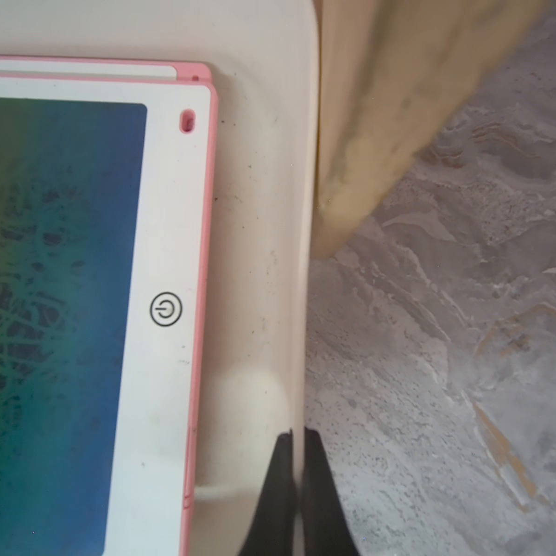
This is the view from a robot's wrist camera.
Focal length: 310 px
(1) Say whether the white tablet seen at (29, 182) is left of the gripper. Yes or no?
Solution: yes
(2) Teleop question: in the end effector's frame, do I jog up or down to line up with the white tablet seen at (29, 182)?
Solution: Go up.
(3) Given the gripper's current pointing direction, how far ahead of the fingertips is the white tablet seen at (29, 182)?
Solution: Estimated 5.9 centimetres.
